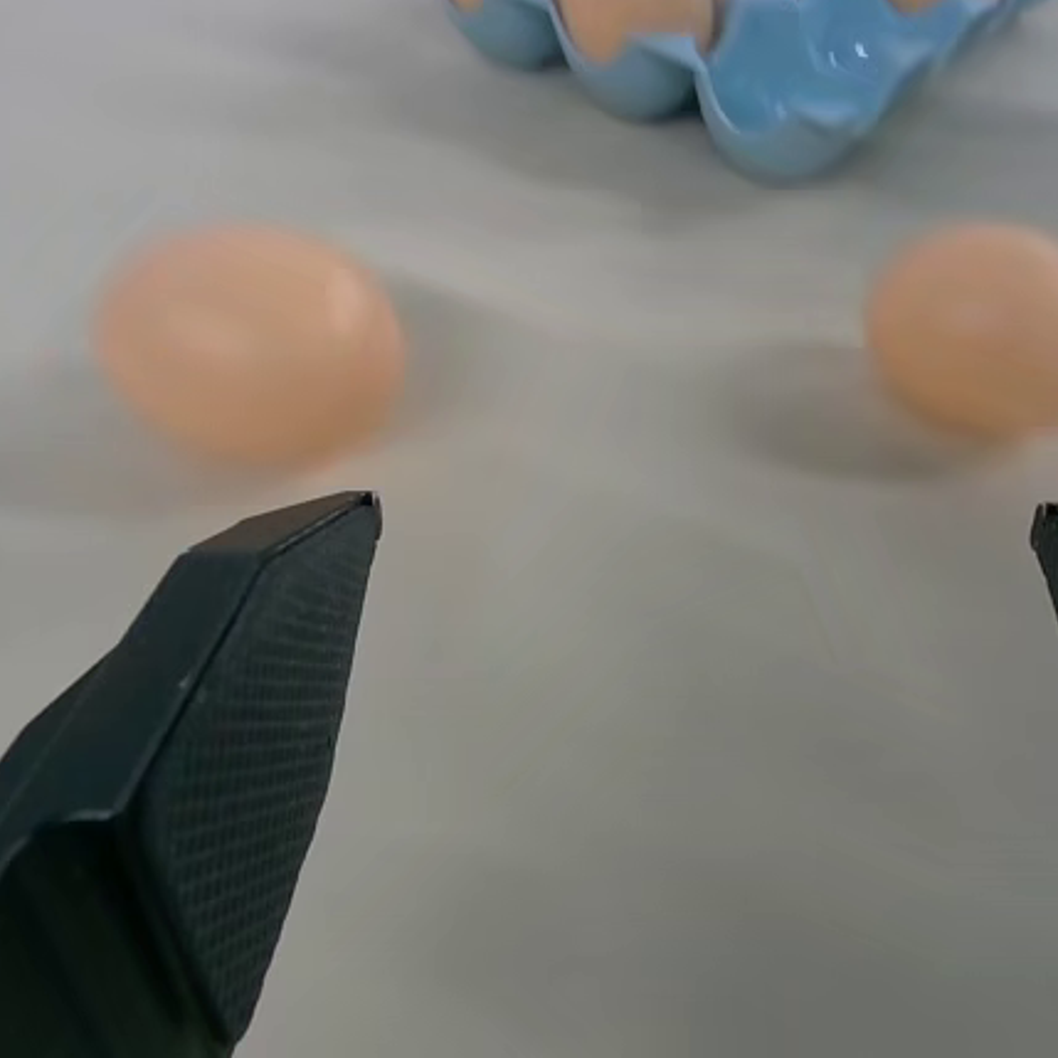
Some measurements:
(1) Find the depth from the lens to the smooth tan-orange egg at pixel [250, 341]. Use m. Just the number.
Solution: 0.143
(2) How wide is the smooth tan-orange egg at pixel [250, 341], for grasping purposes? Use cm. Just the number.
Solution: 4.6
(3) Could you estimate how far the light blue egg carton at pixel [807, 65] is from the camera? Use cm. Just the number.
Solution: 24.9
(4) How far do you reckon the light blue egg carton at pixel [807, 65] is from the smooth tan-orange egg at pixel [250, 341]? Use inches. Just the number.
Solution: 6.7
